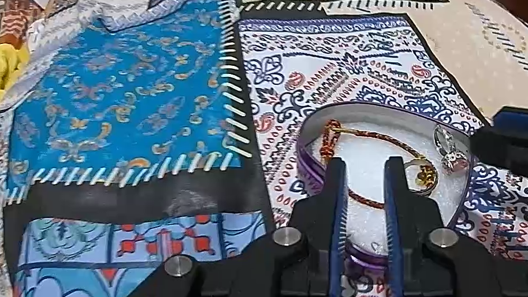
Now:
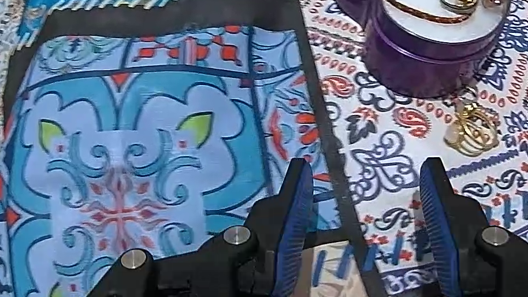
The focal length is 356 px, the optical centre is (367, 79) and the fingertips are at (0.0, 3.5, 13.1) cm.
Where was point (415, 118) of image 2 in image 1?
out of view
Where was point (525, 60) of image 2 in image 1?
[488, 222]
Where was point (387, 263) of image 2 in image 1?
out of view
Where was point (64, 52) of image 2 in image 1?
[54, 237]
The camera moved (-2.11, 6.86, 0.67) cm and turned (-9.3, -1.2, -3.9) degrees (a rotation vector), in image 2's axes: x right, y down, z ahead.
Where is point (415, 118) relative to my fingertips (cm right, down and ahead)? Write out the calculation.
Same point in image 1: out of view, so can't triangulate
Depth: about 16.1 cm
Right of the camera = (x - centre x) * depth / focal length = (415 - 367) * 16.1 / 356 = 2.2 cm
Down from the camera = (y - centre y) * depth / focal length = (118 - 79) * 16.1 / 356 = 1.8 cm
Offset = (right, down, depth) - fingertips = (2.2, 1.8, 16.1) - (0.0, 3.5, 13.1) = (2.2, -1.7, 3.0) cm
Is that point where the fingertips would close? no
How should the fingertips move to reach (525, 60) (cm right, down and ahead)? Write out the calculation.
Same point in image 1: (488, 222)
Lens distortion: too large to triangulate
Depth: about 19.3 cm
Right of the camera: about 9.2 cm
Down from the camera: about -1.1 cm
Offset = (right, down, depth) - fingertips = (9.2, -1.1, 19.3) - (0.0, 3.5, 13.1) = (9.2, -4.6, 6.2) cm
Is that point where the fingertips would close? no
